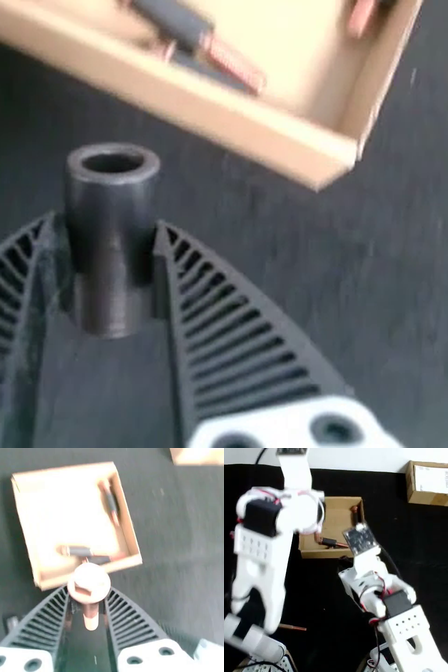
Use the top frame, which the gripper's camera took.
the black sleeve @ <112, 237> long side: 0.040 metres
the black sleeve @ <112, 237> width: 0.017 metres
